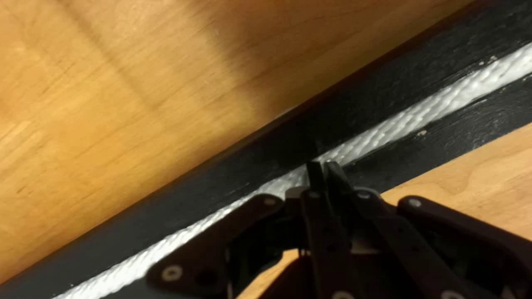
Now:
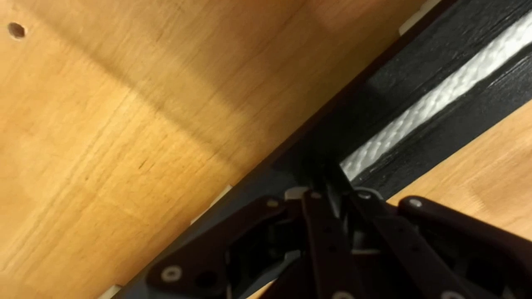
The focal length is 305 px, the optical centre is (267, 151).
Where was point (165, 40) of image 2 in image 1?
[50, 93]
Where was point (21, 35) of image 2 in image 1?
out of view
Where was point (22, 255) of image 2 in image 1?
out of view
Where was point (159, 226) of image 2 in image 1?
[32, 246]
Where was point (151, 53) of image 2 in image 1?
[37, 101]
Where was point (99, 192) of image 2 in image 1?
out of view
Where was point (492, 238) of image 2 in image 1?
on the gripper
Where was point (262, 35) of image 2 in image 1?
[138, 108]
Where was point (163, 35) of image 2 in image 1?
[49, 89]
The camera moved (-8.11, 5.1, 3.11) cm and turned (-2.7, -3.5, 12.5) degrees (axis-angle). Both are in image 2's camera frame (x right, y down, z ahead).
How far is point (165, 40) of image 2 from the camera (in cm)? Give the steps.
Match in image 1: (50, 93)
Lens distortion: small
Without the rotation = (50, 93) rotated by (2.7, 3.5, -12.5) degrees = (67, 126)
Disparity in x = 67 − 165 = -98 px
Pixels from centre = 67 − 267 = -200 px
Depth = (focal length × move right − pixels from centre × move ahead) ÷ disparity = (305 × (-8.11) − (-200) × 3.11) ÷ (-98) = (-2473.55 − (-622)) ÷ (-98) = -1851.55 ÷ (-98) = 18.9 cm
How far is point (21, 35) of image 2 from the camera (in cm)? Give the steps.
Match in image 1: out of view, so can't triangulate
Estimated depth ≈ 18.7 cm
